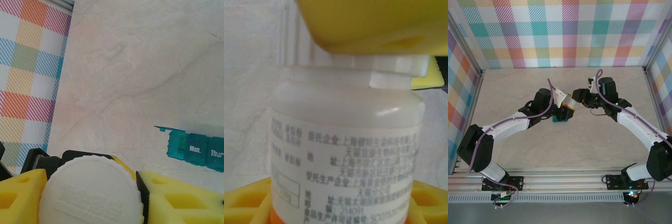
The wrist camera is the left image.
[request] how much further does the gripper need to advance to be level with the teal three-compartment plastic strip at (203,152)
Don't use digits.
[reply] One hundred thirty-three millimetres
[request] lateral delta fingertips to the teal three-compartment plastic strip at (203,152)
Don't use digits.
[reply] Right one hundred forty-four millimetres
[request] From fingertips to the ribbed white cap at (90,201), what's the distance? Don't use digits.
[reply] Sixteen millimetres
